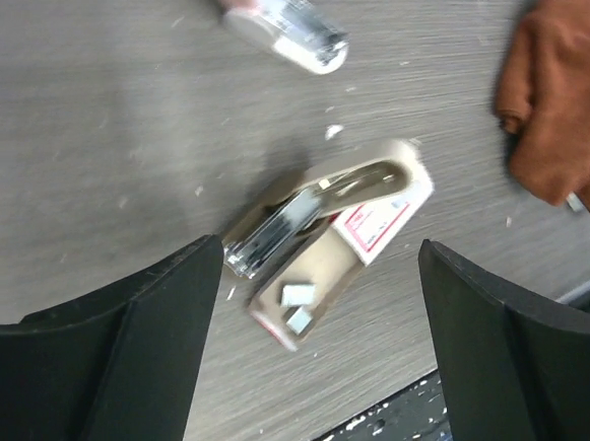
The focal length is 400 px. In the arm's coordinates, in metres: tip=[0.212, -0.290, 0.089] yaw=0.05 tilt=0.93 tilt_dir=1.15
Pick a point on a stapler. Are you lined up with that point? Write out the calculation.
Stapler: pixel (267, 11)
Going straight down, the gripper lands at: (252, 222)
Offset right in the picture ≈ 0.001 m
Offset up in the picture ≈ 0.101 m
Picture right, in the arm's axes = (cos(yaw), sin(yaw)) = (cos(0.05), sin(0.05)) = (0.999, 0.050)
Picture up, in the arm's axes = (-sin(yaw), cos(yaw)) = (-0.050, 0.999)
Move = offset right × picture right + offset up × picture up = 0.001 × (0.999, 0.050) + 0.101 × (-0.050, 0.999) = (-0.004, 0.101) m
Target = tip + move = (0.212, -0.290) + (-0.004, 0.101) = (0.208, -0.189) m
Length of the move = √((-0.004)² + 0.101²) = 0.101 m
Lined up (within 0.02 m)? 0.101 ≥ 0.02, so no
